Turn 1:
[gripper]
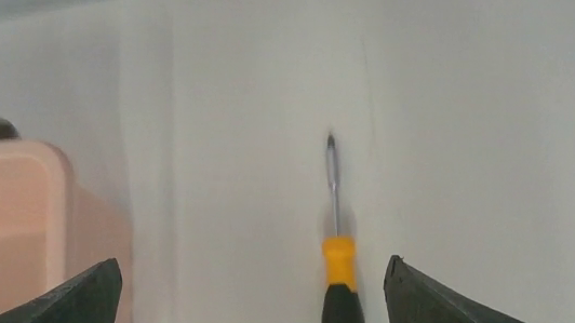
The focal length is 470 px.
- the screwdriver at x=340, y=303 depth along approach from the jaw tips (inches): 3.3
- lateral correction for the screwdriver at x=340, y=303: right
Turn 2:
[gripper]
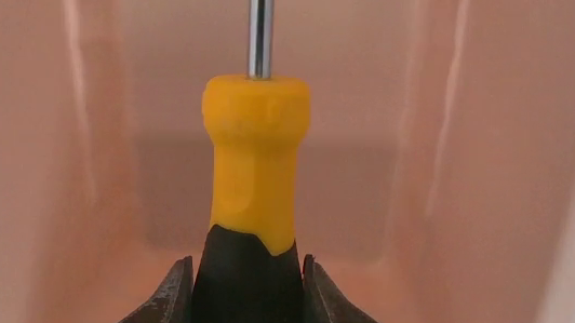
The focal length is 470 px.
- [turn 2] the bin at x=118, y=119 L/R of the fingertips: left
